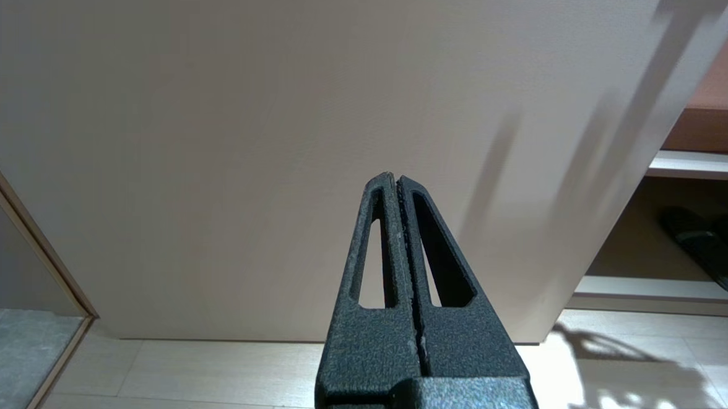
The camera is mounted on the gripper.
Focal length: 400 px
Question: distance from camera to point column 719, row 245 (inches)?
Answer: I'd say 41.0 inches.

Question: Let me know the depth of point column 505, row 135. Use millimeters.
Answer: The depth is 550 millimeters.

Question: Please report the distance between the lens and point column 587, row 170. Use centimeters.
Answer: Estimated at 59.4 centimeters.

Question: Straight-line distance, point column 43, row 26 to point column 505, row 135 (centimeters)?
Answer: Best guess: 57.3 centimeters.

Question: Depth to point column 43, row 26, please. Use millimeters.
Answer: 447 millimeters from the camera.

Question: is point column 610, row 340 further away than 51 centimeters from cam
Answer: Yes

